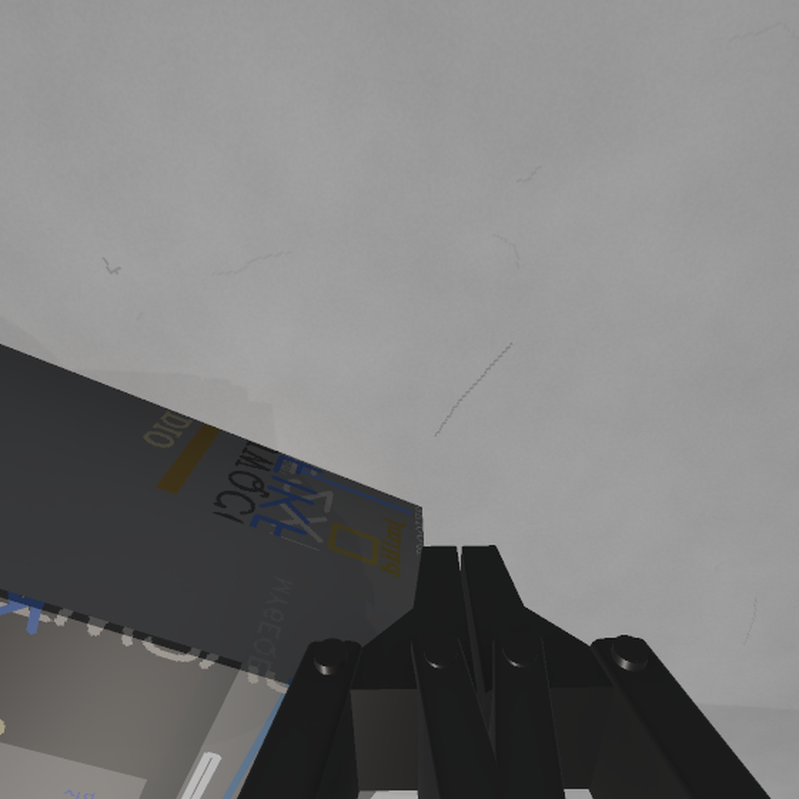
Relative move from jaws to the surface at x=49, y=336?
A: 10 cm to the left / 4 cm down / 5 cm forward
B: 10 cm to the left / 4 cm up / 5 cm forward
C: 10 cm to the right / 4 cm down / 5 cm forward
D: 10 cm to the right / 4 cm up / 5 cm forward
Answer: B
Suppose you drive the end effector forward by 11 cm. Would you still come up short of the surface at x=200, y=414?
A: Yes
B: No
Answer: B
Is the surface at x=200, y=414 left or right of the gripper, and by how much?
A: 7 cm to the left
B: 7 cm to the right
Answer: A
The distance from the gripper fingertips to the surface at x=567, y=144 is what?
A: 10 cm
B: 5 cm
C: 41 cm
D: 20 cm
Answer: A
